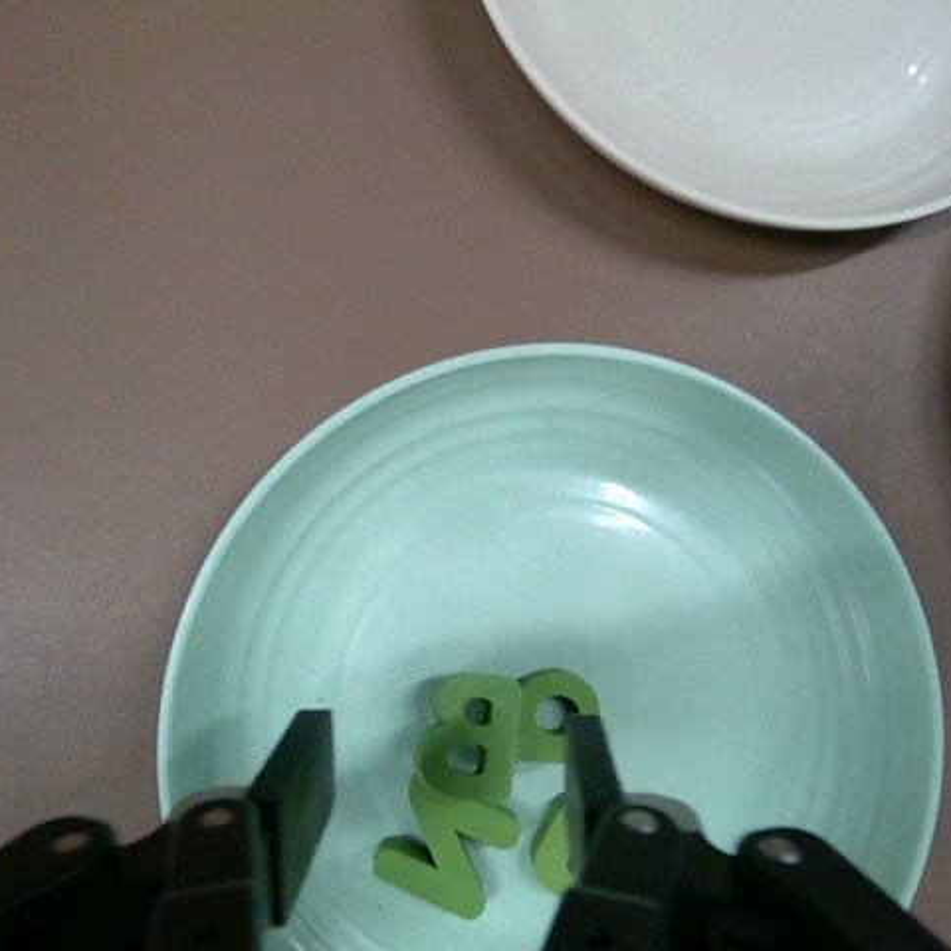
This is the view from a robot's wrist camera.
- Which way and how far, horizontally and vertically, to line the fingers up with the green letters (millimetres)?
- Right by 7mm, then down by 19mm
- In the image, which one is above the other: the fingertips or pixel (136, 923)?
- The fingertips
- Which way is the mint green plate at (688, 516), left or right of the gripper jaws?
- Right
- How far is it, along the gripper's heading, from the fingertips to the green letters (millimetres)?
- ~37mm
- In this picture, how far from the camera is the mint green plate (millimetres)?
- ~217mm
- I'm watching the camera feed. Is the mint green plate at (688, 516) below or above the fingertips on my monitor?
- Above
